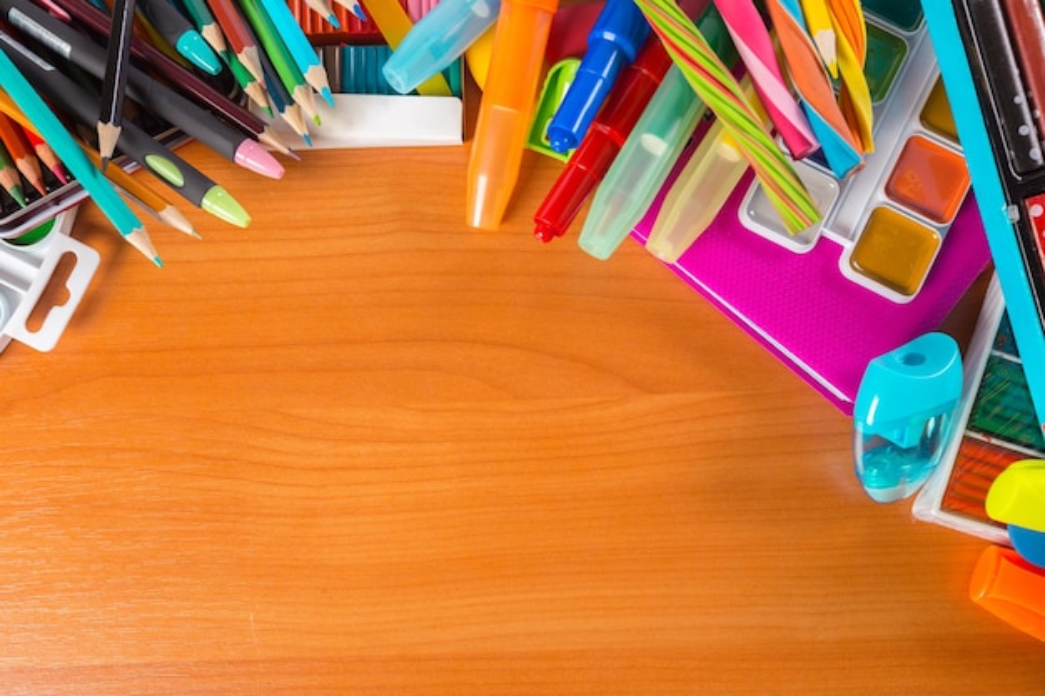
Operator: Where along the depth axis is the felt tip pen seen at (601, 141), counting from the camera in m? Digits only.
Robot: 0.580
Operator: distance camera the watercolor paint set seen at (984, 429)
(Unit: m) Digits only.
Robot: 0.577
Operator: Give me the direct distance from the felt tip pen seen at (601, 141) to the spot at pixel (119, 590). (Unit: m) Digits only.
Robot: 0.237
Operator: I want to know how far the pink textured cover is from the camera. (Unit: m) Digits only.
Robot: 0.593
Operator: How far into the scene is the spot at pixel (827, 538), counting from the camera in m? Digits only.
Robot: 0.583
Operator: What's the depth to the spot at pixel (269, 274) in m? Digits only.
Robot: 0.602
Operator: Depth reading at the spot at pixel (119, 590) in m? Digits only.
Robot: 0.583
